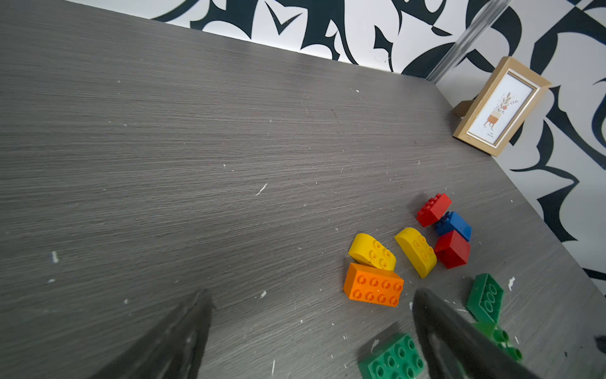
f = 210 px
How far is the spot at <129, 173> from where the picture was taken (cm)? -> 23.1 centimetres
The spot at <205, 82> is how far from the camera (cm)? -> 34.3 centimetres
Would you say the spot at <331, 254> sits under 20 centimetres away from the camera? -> no
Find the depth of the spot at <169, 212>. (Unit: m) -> 0.225 metres
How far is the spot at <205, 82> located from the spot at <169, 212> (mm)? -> 217 millimetres
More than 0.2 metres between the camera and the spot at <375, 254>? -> yes
